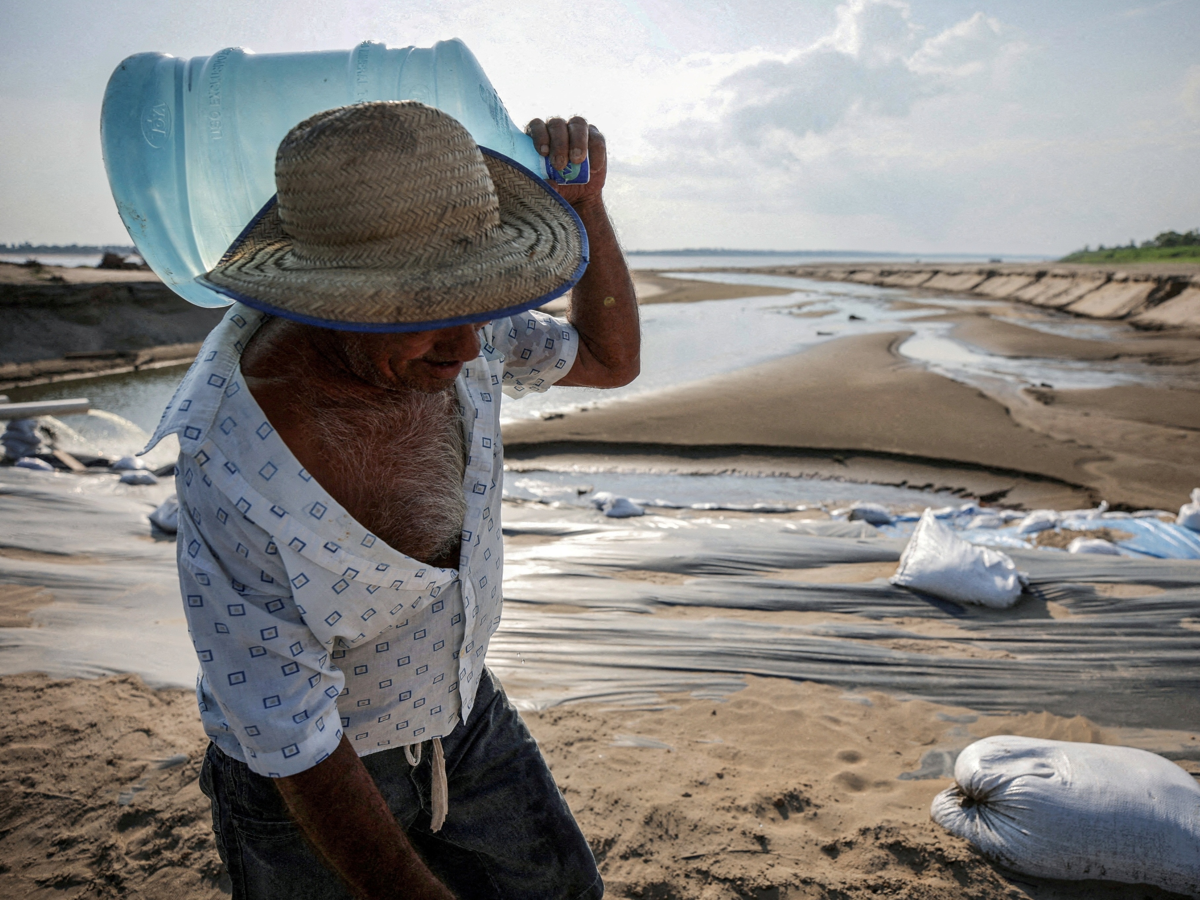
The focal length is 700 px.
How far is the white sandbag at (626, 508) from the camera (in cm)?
500.8
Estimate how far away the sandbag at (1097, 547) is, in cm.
389.8
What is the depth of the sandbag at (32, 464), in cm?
567.2
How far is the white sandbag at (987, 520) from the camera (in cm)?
485.9
